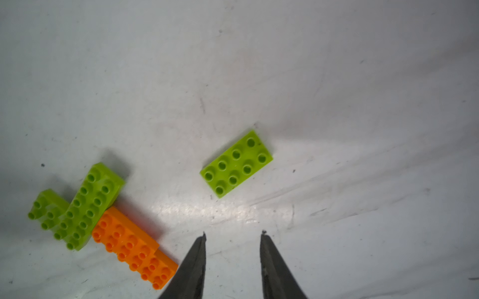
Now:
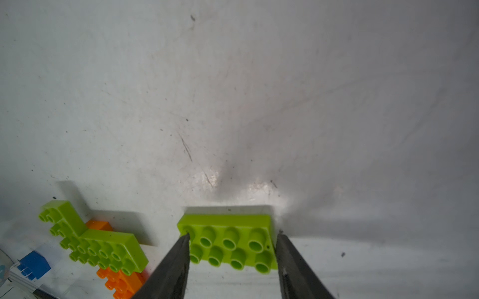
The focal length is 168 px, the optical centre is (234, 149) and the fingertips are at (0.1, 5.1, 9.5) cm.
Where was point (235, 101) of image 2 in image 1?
[238, 75]
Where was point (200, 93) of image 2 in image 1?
[218, 69]
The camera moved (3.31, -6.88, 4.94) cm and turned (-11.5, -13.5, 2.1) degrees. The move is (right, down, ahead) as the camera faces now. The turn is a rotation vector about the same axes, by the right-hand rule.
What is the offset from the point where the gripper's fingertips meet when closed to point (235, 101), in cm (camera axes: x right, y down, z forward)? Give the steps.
Match in image 1: (238, 75)
Lens distortion: small, but non-square pixels can throw off triangulation
Estimated depth ≈ 8.0 cm
Right of the camera ≈ 0.0 cm
Down from the camera ≈ -2.1 cm
Offset = (right, down, depth) - fingertips = (0.0, -2.1, 8.0) - (0.1, 5.1, 9.5) = (-0.1, -7.2, -1.5) cm
Would closing now pinch that exact spot? no
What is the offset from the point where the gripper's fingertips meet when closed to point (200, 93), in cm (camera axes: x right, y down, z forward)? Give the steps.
Match in image 1: (218, 69)
Lens distortion: small, but non-square pixels can throw off triangulation
Estimated depth ≈ 8.4 cm
Right of the camera ≈ -1.7 cm
Down from the camera ≈ -2.6 cm
Offset = (right, down, depth) - fingertips = (-1.7, -2.6, 8.4) - (0.1, 5.1, 9.5) = (-1.8, -7.7, -1.1) cm
Would closing now pinch that exact spot? no
